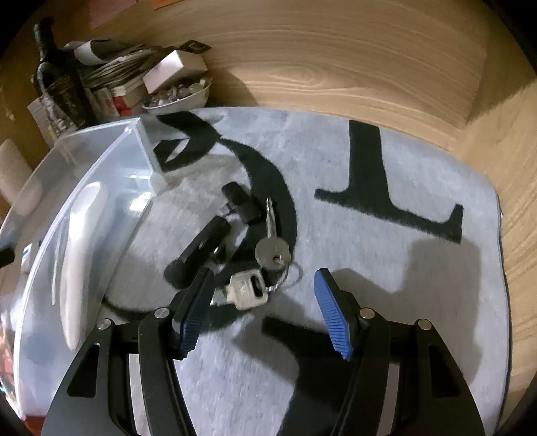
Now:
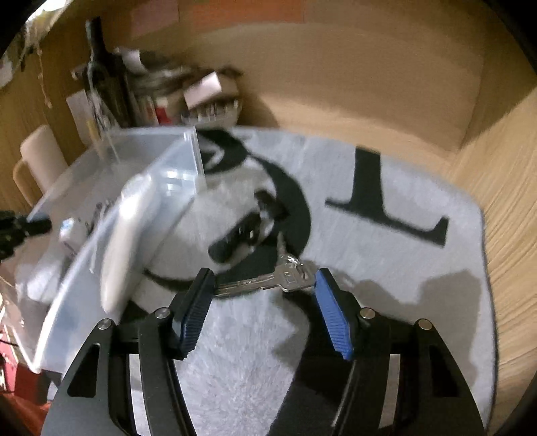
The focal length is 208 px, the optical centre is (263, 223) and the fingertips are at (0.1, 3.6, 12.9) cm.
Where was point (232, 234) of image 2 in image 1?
[191, 249]
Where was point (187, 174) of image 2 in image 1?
[140, 173]
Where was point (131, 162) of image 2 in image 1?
[86, 166]
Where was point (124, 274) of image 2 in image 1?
[79, 304]
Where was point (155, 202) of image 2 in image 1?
[107, 211]
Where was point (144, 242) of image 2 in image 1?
[97, 264]
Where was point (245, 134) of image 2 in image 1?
[214, 116]
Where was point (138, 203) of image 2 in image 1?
[86, 218]
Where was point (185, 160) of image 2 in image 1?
[135, 159]
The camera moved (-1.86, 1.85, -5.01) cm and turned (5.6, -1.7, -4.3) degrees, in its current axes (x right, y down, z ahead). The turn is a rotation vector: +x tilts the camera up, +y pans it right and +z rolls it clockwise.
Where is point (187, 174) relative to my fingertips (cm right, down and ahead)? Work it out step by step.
In image 1: (140, 173)
Lens distortion: too large to triangulate
Depth ≈ 22.3 cm
Right of the camera ≈ -8.7 cm
Down from the camera ≈ -5.6 cm
From the fingertips = (right, down, depth) - fingertips = (-8.7, -5.6, 22.3) - (0.1, 3.6, 12.9) = (-8.8, -9.2, 9.4) cm
Is that point where the fingertips would close? no
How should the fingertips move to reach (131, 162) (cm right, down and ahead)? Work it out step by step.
In image 1: (86, 166)
Lens distortion: too large to triangulate
Depth ≈ 24.8 cm
Right of the camera ≈ -19.2 cm
Down from the camera ≈ -8.7 cm
From the fingertips = (right, down, depth) - fingertips = (-19.2, -8.7, 24.8) - (0.1, 3.6, 12.9) = (-19.3, -12.3, 11.9) cm
Is that point where the fingertips would close? no
